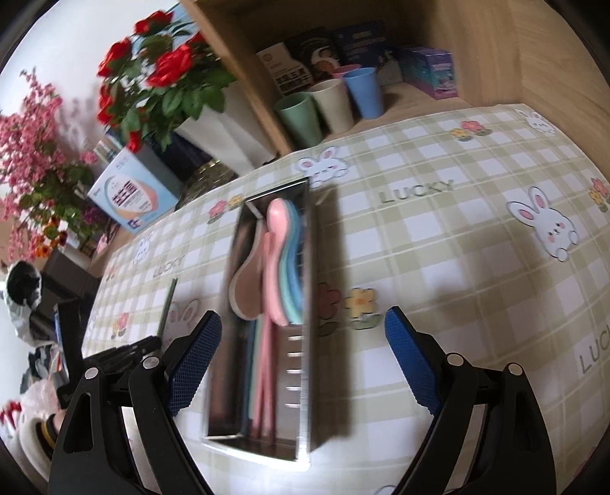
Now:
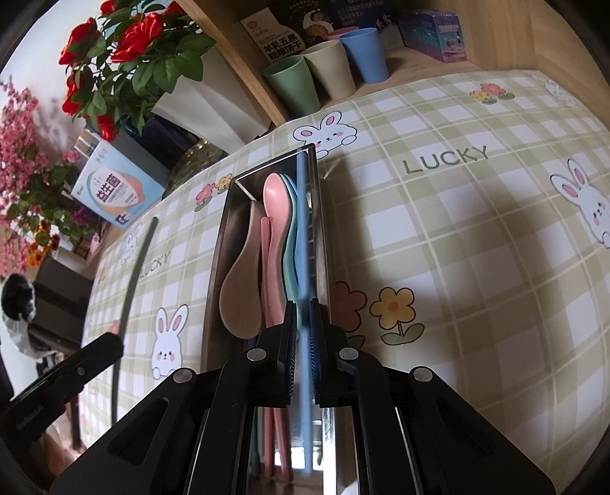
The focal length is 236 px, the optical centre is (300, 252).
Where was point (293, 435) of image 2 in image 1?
[280, 398]
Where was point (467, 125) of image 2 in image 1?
[440, 161]
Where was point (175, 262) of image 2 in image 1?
[188, 264]
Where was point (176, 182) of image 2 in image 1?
[189, 195]
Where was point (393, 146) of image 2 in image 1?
[375, 180]
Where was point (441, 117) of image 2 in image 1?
[419, 155]
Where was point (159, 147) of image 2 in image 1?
[174, 161]
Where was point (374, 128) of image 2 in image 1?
[362, 164]
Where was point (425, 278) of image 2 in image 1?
[386, 282]
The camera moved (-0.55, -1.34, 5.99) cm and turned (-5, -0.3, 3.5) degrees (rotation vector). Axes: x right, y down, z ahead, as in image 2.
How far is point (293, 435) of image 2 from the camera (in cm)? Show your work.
Match in image 1: (280, 398)
Lens distortion: too large to triangulate
Depth by eye ≈ 12.9 cm
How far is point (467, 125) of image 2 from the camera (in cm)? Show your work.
Match in image 1: (440, 161)
Lens distortion: too large to triangulate
Depth by eye ≈ 18.0 cm
